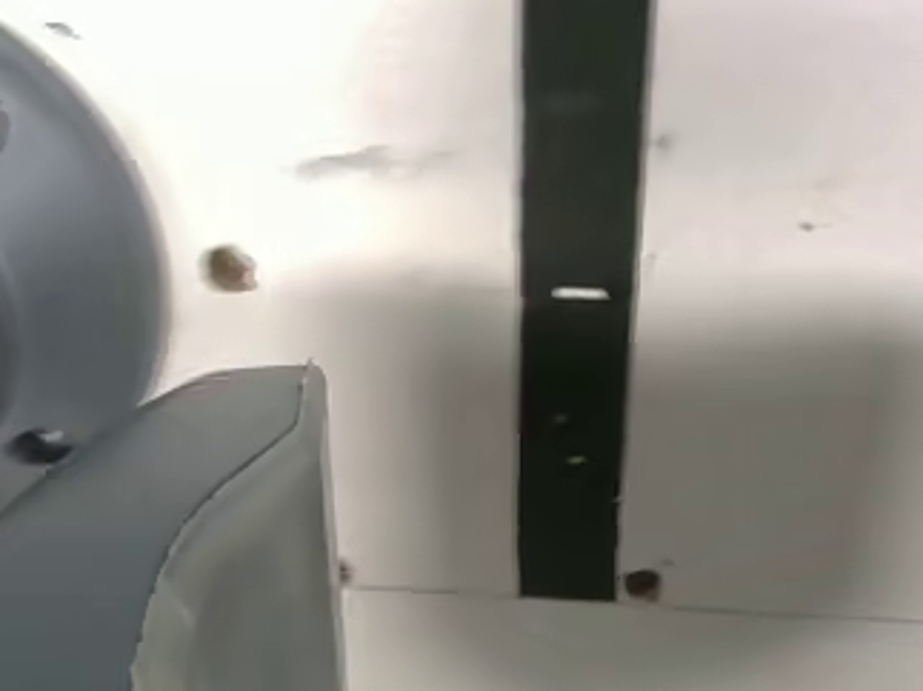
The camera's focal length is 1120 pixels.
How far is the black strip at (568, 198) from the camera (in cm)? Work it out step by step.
Real size ≈ 2.0 cm
Edge pixels: (518, 198), (641, 198)
Apparent size = 641 − 518 = 123 px
Depth = focal length × real size ÷ apparent size = 1120 × 2.0 ÷ 123 = 18.2 cm
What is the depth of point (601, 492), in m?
0.21
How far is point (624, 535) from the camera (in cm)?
22.0
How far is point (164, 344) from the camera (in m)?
0.21
